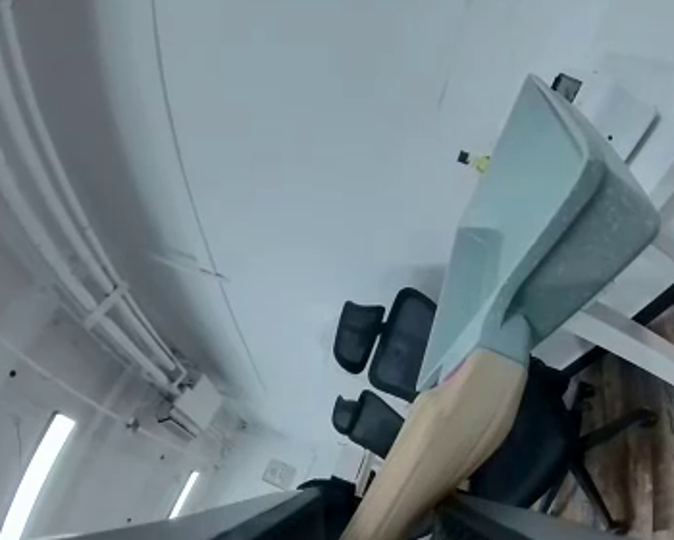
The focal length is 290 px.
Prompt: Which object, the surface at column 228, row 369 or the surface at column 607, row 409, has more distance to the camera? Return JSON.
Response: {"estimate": "surface at column 228, row 369"}

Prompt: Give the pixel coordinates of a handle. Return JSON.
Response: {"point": [403, 479]}

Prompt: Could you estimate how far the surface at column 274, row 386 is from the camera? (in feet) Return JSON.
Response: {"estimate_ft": 10.4}

